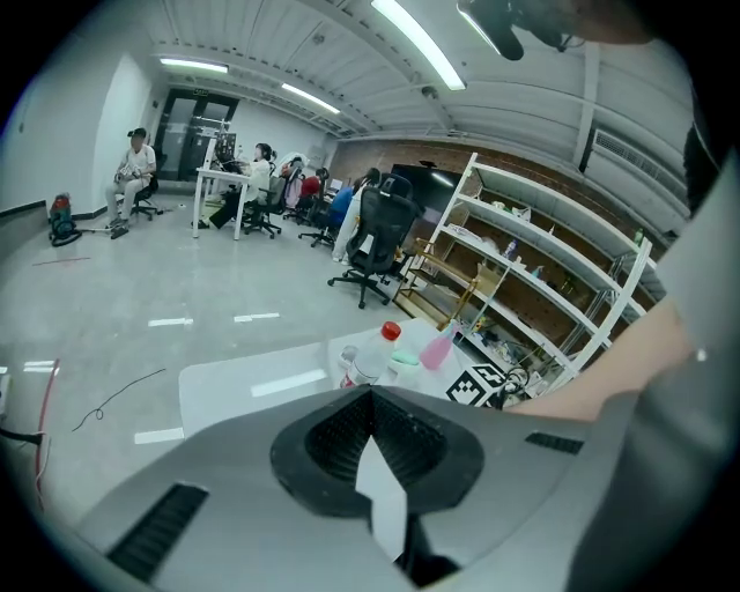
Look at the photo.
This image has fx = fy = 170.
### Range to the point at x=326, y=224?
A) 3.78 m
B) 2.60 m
B

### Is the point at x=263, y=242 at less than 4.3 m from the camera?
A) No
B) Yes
B

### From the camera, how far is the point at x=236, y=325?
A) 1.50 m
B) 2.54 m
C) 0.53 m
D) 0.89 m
D

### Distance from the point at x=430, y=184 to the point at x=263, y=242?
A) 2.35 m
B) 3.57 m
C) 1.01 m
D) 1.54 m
A

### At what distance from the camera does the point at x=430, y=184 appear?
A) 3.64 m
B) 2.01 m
B

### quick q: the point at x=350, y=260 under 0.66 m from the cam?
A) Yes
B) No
B

